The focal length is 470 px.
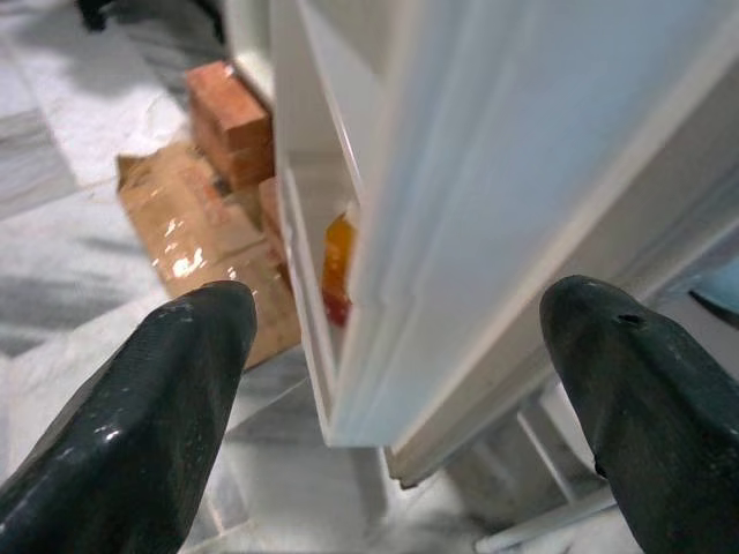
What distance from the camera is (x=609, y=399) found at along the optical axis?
77 mm

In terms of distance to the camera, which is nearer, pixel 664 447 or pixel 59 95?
pixel 664 447

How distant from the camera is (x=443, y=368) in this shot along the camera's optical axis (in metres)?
0.348

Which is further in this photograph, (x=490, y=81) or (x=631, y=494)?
(x=490, y=81)

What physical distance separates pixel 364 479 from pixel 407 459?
0.259m

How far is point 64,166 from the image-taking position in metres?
1.004

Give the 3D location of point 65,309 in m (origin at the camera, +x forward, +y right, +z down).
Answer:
(0.852, -0.559, 0.064)

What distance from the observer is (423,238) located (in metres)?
0.202

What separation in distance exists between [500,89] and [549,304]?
74 millimetres

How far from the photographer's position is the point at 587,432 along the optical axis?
8.5 centimetres

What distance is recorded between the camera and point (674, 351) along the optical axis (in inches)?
2.63

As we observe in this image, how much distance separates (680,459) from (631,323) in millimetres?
22

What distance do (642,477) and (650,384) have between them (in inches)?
0.58

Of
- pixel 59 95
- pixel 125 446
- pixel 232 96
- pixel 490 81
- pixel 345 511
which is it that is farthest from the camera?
pixel 59 95

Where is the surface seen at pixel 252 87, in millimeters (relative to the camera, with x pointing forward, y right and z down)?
(901, -230, -361)

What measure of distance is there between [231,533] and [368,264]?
64.9 cm

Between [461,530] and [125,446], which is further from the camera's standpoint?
[461,530]

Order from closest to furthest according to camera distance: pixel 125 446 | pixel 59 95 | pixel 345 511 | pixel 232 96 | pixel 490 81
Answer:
pixel 125 446 → pixel 490 81 → pixel 345 511 → pixel 232 96 → pixel 59 95

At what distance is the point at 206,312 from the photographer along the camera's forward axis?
77mm

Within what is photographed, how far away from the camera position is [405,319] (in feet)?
0.884

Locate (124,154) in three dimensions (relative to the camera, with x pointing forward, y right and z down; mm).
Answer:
(1042, -552, -269)

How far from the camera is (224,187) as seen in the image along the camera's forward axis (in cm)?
102.4

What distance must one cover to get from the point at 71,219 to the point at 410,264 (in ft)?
3.154
